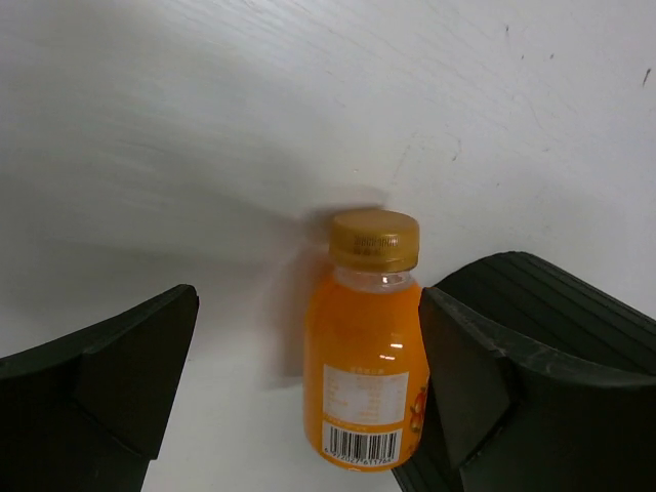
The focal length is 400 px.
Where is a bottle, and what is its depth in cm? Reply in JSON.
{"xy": [365, 366], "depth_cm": 16.8}
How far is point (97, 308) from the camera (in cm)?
16.4
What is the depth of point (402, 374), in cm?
17.0
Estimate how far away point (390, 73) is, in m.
0.16
